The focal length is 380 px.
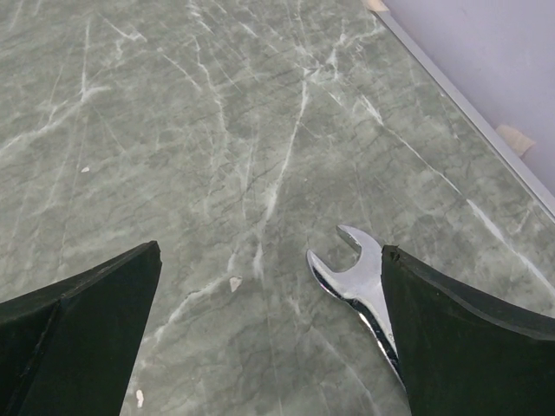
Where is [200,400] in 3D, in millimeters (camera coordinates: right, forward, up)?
(-38, 187, -96)

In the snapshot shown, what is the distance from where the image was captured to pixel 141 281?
13.3cm

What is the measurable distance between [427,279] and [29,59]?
35.8cm

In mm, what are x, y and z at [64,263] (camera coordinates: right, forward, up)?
(-127, 224, -33)

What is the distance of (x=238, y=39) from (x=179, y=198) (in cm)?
16.2

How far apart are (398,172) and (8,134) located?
0.28 meters

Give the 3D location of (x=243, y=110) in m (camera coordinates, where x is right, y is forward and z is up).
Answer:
(-0.026, 0.281, 0.073)

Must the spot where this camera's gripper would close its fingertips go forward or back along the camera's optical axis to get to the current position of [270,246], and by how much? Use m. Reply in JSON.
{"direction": "forward", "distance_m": 0.077}

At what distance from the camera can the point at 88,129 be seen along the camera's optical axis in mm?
276

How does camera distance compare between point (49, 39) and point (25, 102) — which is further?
point (49, 39)

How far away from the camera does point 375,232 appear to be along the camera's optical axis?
0.23 metres

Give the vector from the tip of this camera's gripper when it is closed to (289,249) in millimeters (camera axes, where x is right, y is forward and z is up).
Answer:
(11, 76, -7)

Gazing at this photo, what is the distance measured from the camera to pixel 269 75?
29.9 centimetres

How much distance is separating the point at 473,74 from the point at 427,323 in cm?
27.2

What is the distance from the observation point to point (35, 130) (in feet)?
0.91

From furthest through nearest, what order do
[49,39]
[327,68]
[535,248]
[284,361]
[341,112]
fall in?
[49,39], [327,68], [341,112], [535,248], [284,361]

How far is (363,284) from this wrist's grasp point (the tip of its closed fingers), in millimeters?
78

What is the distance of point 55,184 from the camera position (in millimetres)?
253

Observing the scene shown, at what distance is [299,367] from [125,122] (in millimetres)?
209

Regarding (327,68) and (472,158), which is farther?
(327,68)

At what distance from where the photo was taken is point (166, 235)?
0.23 meters

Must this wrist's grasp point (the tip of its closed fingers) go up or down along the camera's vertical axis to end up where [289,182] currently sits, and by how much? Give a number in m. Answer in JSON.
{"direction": "up", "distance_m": 0.035}

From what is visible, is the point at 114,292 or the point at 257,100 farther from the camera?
the point at 257,100

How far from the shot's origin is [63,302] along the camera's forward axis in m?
0.09

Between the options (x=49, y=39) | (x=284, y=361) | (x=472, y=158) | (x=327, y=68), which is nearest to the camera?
(x=284, y=361)

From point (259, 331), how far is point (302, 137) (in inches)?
5.35

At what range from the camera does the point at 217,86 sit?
0.29 metres
